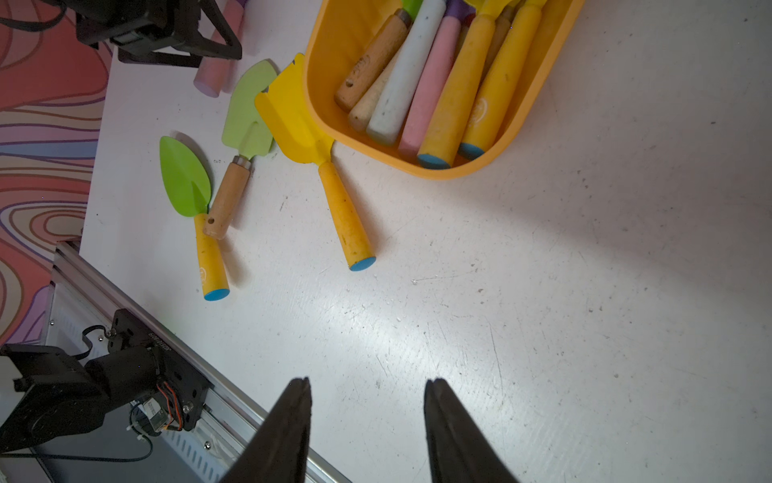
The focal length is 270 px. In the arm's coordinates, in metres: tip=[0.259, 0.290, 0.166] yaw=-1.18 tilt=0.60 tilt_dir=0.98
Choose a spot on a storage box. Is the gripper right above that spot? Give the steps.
Storage box: at (350, 21)
Spot straight below the gripper: (437, 306)
Error right in the image ≈ -0.067 m
Error up in the image ≈ 0.229 m
Image right, in the arm's axes = (cos(yaw), sin(yaw)) = (cos(-1.18), sin(-1.18)) = (0.381, -0.925)
Image up, in the arm's axes = (-sin(yaw), cos(yaw)) = (0.925, 0.381)
Move = error right × image right + error up × image up = -0.067 × (0.381, -0.925) + 0.229 × (0.925, 0.381) = (0.186, 0.149) m
Goal = tip + move = (0.259, 0.290) + (0.186, 0.149) = (0.445, 0.439) m
Distance to move = √(0.186² + 0.149²) = 0.238 m
Lined up (within 0.02 m)? 0.238 ≥ 0.02, so no
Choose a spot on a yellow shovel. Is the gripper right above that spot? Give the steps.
Yellow shovel: at (304, 143)
Spot straight below the gripper: (437, 306)
Error right in the image ≈ -0.137 m
Error up in the image ≈ 0.151 m
Image right, in the arm's axes = (cos(yaw), sin(yaw)) = (cos(-1.18), sin(-1.18)) = (0.381, -0.925)
Image up, in the arm's axes = (-sin(yaw), cos(yaw)) = (0.925, 0.381)
Move = error right × image right + error up × image up = -0.137 × (0.381, -0.925) + 0.151 × (0.925, 0.381) = (0.087, 0.184) m
Goal = tip + move = (0.259, 0.290) + (0.087, 0.184) = (0.346, 0.474) m
Distance to move = √(0.087² + 0.184²) = 0.204 m
Lined up (within 0.02 m)? 0.204 ≥ 0.02, so no
